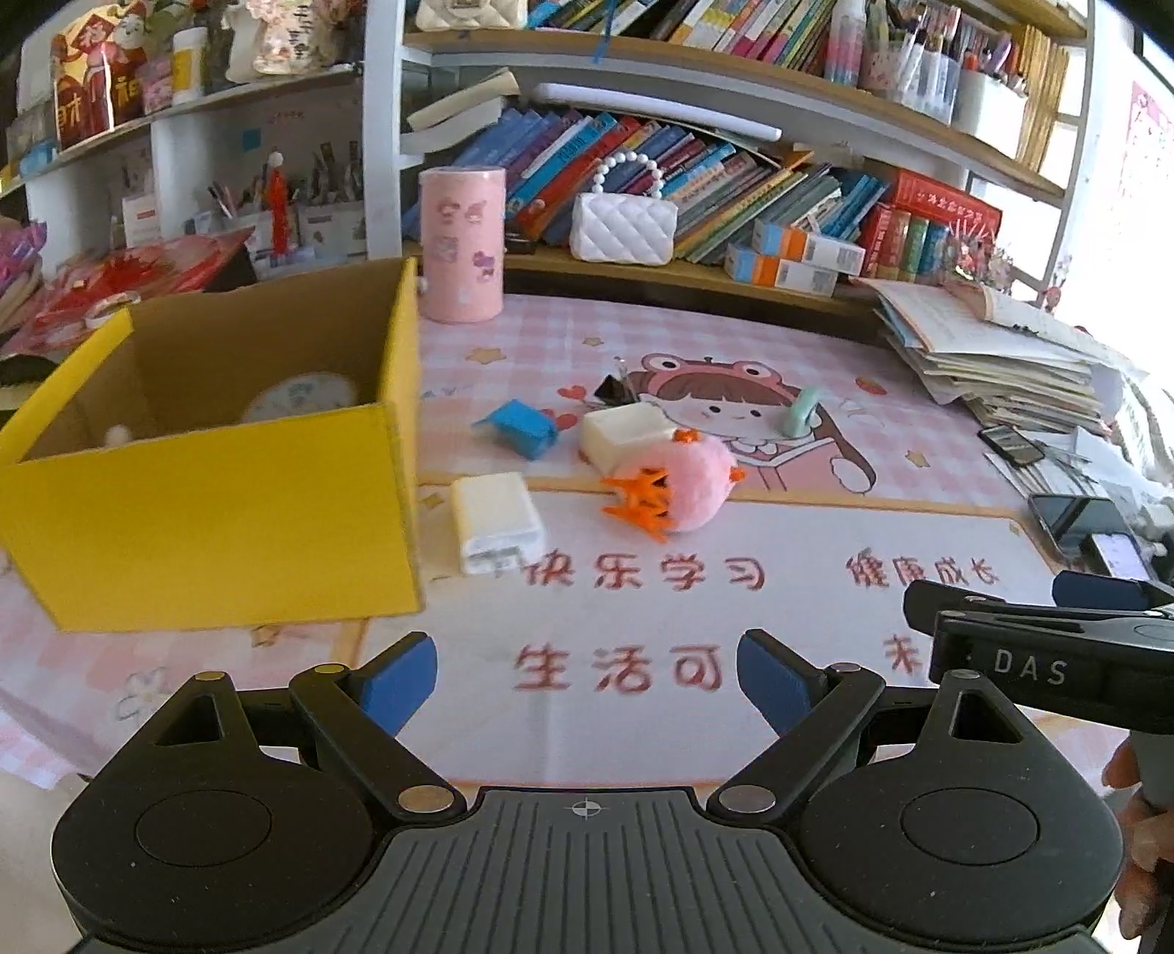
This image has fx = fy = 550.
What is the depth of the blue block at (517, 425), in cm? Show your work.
Actual size ≈ 4.8 cm
Edges: (493, 410), (552, 447)
Apparent size = sqrt((552 - 493)^2 + (447 - 410)^2) = 70 px
Distance = focal length * actual size / apparent size = 550 * 4.8 / 70 = 37.7 cm
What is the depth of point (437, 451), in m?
0.369
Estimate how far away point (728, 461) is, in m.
0.318
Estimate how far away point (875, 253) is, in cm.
65.1
